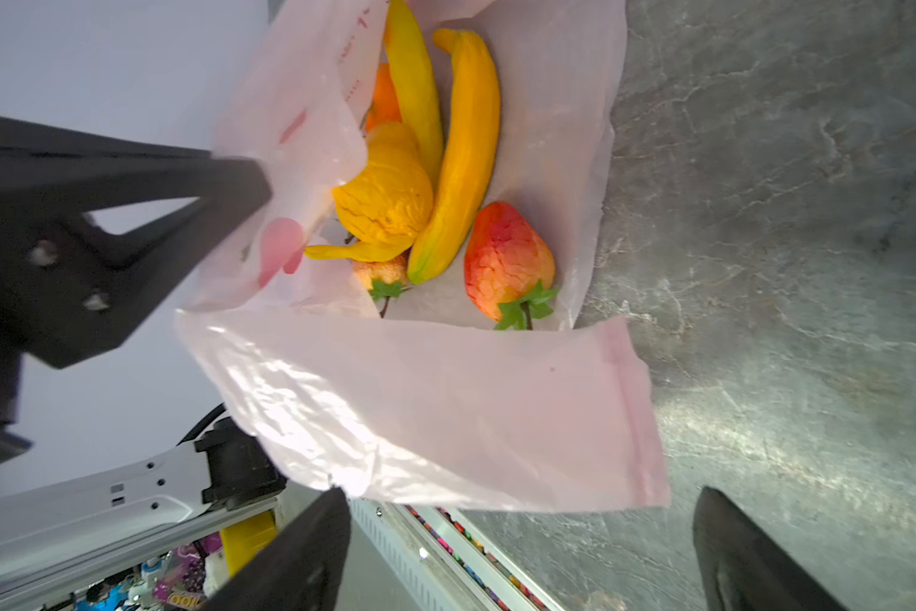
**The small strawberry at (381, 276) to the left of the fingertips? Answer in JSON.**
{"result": true}

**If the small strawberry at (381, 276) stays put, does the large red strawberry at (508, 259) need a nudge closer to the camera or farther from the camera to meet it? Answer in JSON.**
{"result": "farther"}

